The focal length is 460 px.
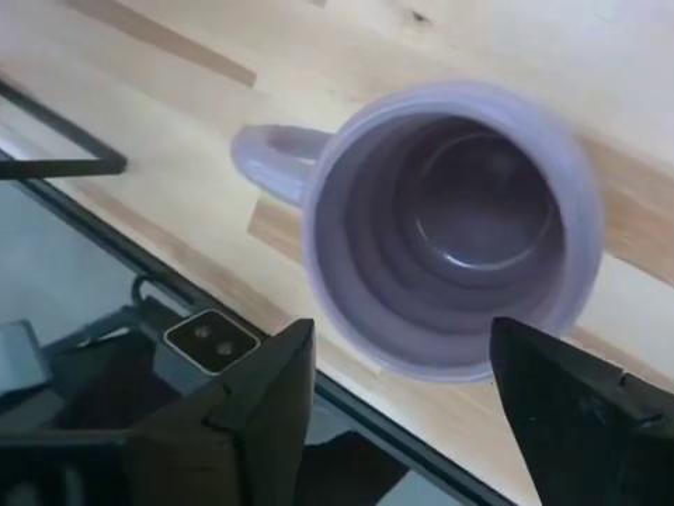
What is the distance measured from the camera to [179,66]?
277mm

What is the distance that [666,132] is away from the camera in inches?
6.90

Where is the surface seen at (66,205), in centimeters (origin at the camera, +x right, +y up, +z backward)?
(-20.3, 3.5, -35.2)

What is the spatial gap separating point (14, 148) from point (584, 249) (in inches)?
16.12

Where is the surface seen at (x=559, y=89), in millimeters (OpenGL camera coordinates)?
(95, 70, -189)

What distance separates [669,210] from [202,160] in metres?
0.245

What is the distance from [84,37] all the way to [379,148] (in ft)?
0.860

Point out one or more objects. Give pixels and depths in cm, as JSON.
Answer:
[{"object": "purple mug", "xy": [450, 224], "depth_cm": 20.9}]

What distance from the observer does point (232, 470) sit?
5.8cm

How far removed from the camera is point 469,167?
20.4 centimetres

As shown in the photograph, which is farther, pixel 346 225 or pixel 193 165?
pixel 193 165

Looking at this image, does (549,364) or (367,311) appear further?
(367,311)

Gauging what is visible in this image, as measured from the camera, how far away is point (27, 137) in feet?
1.159

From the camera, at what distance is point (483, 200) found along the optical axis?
0.204 m

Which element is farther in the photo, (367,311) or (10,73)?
(10,73)

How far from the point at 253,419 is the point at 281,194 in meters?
0.093

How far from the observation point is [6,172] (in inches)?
9.84

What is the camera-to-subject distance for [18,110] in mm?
351
